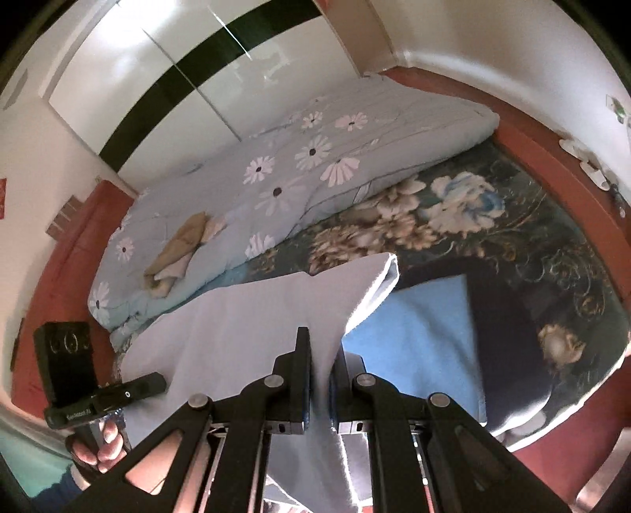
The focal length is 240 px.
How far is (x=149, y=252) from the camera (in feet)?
3.500

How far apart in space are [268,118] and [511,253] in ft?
5.511

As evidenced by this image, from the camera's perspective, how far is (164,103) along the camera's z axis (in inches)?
44.99

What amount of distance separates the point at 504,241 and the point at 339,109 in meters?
0.961

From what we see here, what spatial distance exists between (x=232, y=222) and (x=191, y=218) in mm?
320

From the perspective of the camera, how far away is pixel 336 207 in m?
0.634

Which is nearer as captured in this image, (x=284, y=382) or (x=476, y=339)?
(x=284, y=382)

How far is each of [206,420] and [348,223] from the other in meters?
0.576

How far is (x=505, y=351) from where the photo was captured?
0.282m

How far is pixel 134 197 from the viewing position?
1530mm

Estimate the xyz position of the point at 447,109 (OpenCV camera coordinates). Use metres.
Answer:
(0.416, -0.498, 0.545)

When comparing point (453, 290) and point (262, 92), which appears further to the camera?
point (262, 92)

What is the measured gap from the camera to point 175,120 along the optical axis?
125.1 cm

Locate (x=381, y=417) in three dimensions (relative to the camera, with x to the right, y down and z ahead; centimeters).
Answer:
(2.1, 4.6, 6.3)

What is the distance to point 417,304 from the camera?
15.88 inches

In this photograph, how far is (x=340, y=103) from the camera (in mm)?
1006

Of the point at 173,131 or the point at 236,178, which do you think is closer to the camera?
the point at 236,178
